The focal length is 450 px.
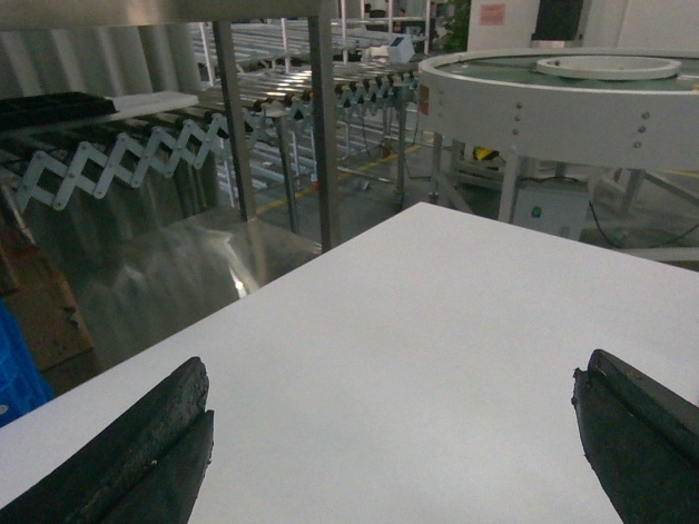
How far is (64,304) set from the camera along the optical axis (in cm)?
87.3

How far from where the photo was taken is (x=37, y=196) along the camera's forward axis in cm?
118.2

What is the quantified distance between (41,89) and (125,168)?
2.000ft

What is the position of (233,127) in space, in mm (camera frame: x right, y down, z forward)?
(-336, -389, 1314)

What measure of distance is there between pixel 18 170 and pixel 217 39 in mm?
606

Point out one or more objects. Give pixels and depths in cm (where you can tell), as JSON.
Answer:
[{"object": "shiny tier", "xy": [157, 263]}, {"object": "white table", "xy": [436, 330], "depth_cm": 52.6}, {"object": "stainless-steel rack", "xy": [323, 117], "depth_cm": 106.0}]

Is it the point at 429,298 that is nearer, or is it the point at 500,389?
the point at 500,389

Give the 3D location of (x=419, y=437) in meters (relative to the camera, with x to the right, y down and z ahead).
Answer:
(0.061, 0.154, 0.390)

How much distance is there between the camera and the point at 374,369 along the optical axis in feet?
1.552

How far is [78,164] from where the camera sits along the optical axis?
124.8 cm

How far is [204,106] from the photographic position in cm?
163.5

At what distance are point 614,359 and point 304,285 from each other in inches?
21.59

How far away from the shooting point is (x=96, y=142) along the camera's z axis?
1.276 metres

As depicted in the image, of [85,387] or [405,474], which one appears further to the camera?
[85,387]

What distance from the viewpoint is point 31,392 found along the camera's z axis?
50.3 cm

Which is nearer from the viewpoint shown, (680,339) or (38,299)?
(680,339)

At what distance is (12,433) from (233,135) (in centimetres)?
105.4

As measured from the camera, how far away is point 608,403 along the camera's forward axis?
88 mm
